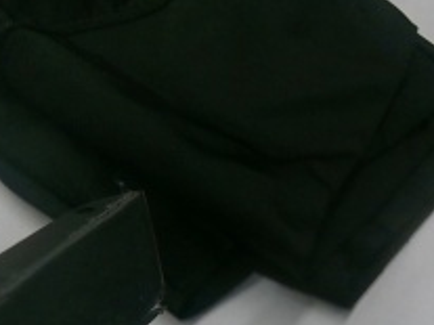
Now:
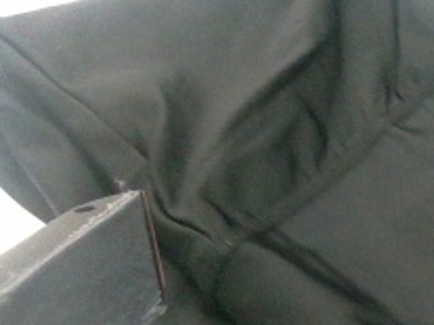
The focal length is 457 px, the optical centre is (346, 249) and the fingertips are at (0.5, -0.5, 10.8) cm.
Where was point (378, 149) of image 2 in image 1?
[175, 3]
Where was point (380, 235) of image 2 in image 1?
[173, 60]
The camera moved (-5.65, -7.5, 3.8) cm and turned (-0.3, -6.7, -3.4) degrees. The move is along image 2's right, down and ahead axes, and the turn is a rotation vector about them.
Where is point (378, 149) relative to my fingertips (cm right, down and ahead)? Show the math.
Same point in image 1: (175, 3)
Lens distortion: small
Corrected for the turn = (175, 3) rotated by (0.3, 6.7, 3.4) degrees = (247, 0)
Shift in y = 0 - 149 = -149 px
Pixels from centre = 0 - 249 = -249 px
Depth = (focal length × move down - pixels from centre × move ahead) / shift = (457 × (-7.5) - (-249) × 3.8) / (-149) = (-3427.5 - (-946.2)) / (-149) = -2481.3 / (-149) = 16.7 cm
Right of the camera = (x - centre x) × depth / focal length = (378 - 346) × 16.7 / 457 = 1.2 cm
Down from the camera = (y - centre y) × depth / focal length = (149 - 249) × 16.7 / 457 = -3.7 cm
From the fingertips = (right, down, depth) - fingertips = (1.2, -3.7, 16.7) - (0.5, -0.5, 10.8) = (0.7, -3.2, 5.9) cm
Between the fingers? no
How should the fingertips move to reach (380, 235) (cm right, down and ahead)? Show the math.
Same point in image 1: (173, 60)
Lens distortion: small
Corrected for the turn = (173, 60) rotated by (0.3, 6.7, 3.4) degrees = (242, 56)
Shift in y = 56 - 235 = -179 px
Pixels from centre = 56 - 249 = -193 px
Depth = (focal length × move down - pixels from centre × move ahead) / shift = (457 × (-7.5) - (-193) × 3.8) / (-179) = (-3427.5 - (-733.4)) / (-179) = -2694.1 / (-179) = 15.1 cm
Right of the camera = (x - centre x) × depth / focal length = (380 - 346) × 15.1 / 457 = 1.1 cm
Down from the camera = (y - centre y) × depth / focal length = (235 - 249) × 15.1 / 457 = -0.5 cm
From the fingertips = (right, down, depth) - fingertips = (1.1, -0.5, 15.1) - (0.5, -0.5, 10.8) = (0.6, 0.0, 4.3) cm
Between the fingers? no
